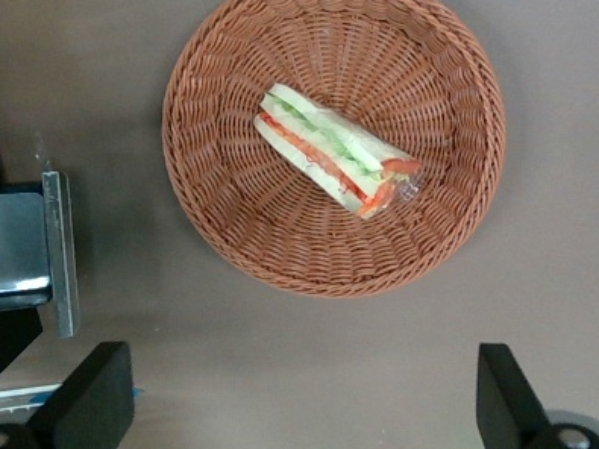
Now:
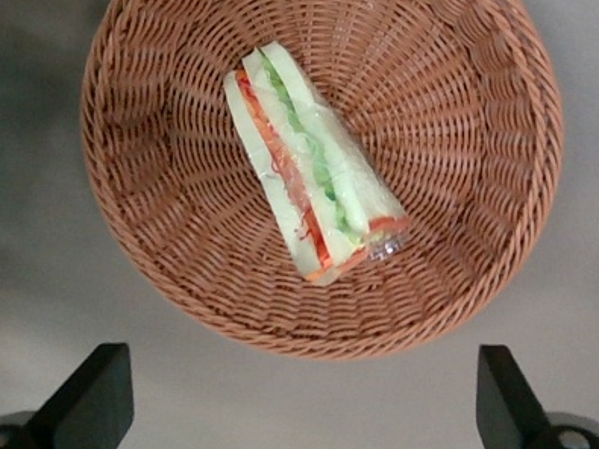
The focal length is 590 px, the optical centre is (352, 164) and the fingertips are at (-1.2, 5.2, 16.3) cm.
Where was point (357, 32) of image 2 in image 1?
[325, 53]
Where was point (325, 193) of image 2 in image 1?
[346, 158]
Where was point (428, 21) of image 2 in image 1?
[368, 24]
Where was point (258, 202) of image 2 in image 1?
[312, 197]
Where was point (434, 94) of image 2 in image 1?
[394, 69]
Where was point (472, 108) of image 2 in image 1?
[424, 67]
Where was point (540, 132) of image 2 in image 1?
[470, 61]
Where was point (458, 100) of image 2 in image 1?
[412, 66]
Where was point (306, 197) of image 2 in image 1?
[336, 167]
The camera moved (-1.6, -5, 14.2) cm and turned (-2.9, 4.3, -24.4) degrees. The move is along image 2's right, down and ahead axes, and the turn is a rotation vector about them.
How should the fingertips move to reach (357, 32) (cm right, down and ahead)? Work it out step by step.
In image 1: (325, 53)
Lens distortion: small
Corrected for the turn = (325, 53) rotated by (2.9, -4.3, 24.4) degrees = (337, 12)
Shift in x = 337 − 357 = -20 px
Pixels from centre = 337 − 352 = -15 px
Depth = (focal length × move right − pixels from centre × move ahead) / shift = (590 × (-1.6) − (-15) × 14.2) / (-20) = (-944 − (-213)) / (-20) = -731 / (-20) = 36.5 cm
Right of the camera = (x − centre x) × depth / focal length = (357 − 352) × 36.5 / 590 = 0.3 cm
Down from the camera = (y − centre y) × depth / focal length = (32 − 164) × 36.5 / 590 = -8.2 cm
From the fingertips = (right, down, depth) − fingertips = (0.3, -8.2, 36.5) − (-1.2, 5.2, 16.3) = (1.5, -13.4, 20.2) cm
Between the fingers? no
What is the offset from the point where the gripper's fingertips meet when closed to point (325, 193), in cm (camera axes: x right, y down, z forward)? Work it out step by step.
In image 1: (346, 158)
Lens distortion: small
Corrected for the turn = (346, 158) rotated by (2.9, -4.3, 24.4) degrees = (312, 118)
Shift in y = 118 − 193 = -75 px
Pixels from centre = 118 − 164 = -46 px
Depth = (focal length × move down − pixels from centre × move ahead) / shift = (590 × (-5) − (-46) × 14.2) / (-75) = (-2950 − (-653.2)) / (-75) = -2296.8 / (-75) = 30.6 cm
Right of the camera = (x − centre x) × depth / focal length = (325 − 352) × 30.6 / 590 = -1.4 cm
Down from the camera = (y − centre y) × depth / focal length = (193 − 164) × 30.6 / 590 = 1.5 cm
From the fingertips = (right, down, depth) − fingertips = (-1.4, 1.5, 30.6) − (-1.2, 5.2, 16.3) = (-0.2, -3.7, 14.3) cm
Between the fingers? no
